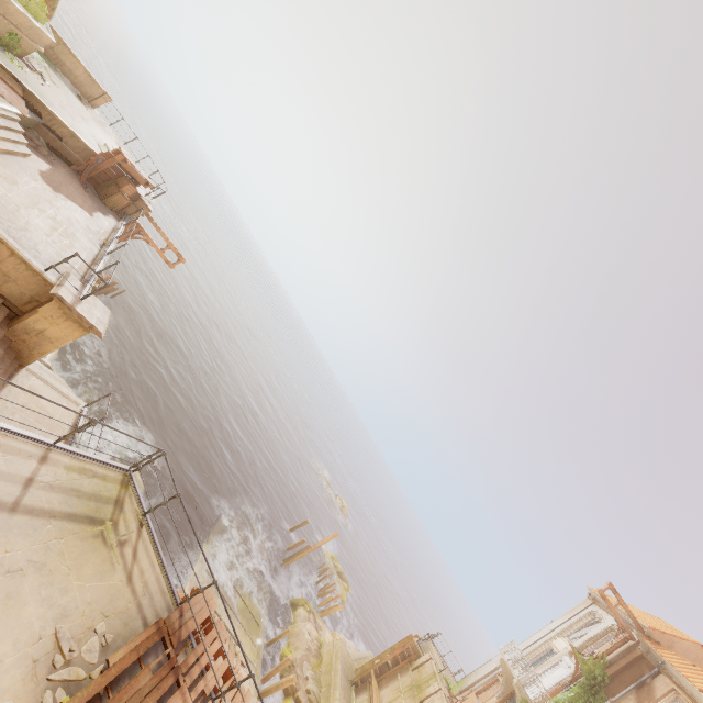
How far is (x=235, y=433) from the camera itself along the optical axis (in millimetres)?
40312

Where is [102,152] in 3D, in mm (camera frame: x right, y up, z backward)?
(-10661, 8543, -15062)

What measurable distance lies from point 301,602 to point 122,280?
3360 centimetres

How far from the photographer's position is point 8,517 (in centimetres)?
579

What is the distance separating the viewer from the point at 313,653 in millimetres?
24266

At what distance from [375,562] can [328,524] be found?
26214 millimetres

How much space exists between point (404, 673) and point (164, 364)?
30.5 metres

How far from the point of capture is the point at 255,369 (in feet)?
226

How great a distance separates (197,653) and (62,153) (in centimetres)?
1816

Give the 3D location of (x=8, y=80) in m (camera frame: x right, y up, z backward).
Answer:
(-10.94, 8.63, -11.20)

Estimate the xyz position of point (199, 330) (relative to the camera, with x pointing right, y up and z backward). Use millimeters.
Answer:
(-21194, 2984, -48969)

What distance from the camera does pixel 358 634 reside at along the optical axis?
4184 cm

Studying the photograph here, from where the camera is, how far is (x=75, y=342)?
22.7 meters

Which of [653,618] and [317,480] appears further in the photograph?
[317,480]

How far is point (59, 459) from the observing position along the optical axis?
7.30 meters

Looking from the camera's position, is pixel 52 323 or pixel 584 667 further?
pixel 584 667

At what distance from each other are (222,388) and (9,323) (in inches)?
1438

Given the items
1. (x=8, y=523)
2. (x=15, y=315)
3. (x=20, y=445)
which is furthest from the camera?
(x=15, y=315)

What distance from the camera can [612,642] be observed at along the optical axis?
21.4 metres

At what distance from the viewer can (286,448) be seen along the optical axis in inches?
2271

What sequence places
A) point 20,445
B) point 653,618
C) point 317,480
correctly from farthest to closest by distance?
point 317,480 → point 653,618 → point 20,445

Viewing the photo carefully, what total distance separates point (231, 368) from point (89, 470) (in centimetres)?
4715

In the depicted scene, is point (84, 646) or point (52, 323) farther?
point (52, 323)
